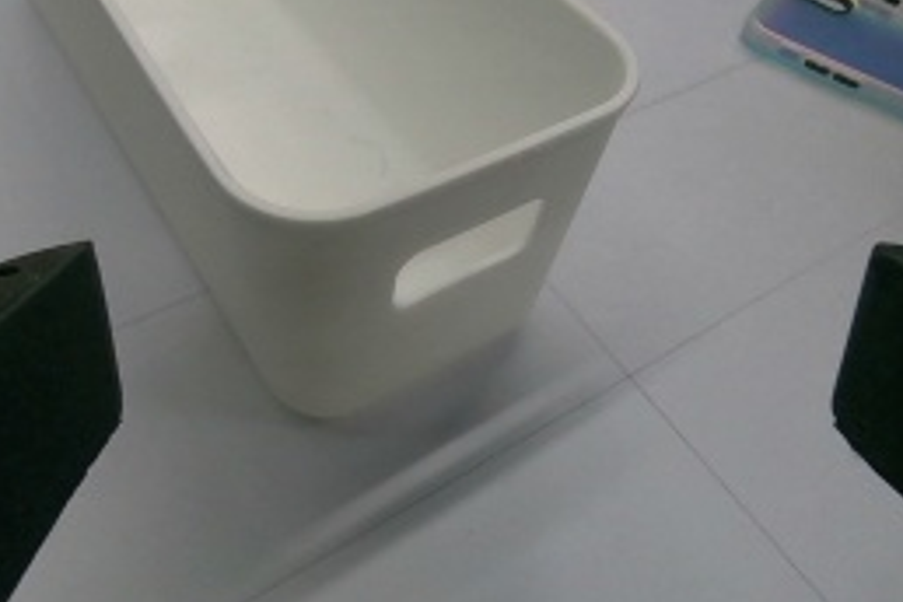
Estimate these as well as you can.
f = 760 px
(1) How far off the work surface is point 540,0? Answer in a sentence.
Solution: It's 8.9 cm up.
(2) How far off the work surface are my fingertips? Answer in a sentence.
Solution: The drop is 11.0 cm.
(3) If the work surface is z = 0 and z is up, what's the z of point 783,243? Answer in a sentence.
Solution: It's 0.0 cm up.
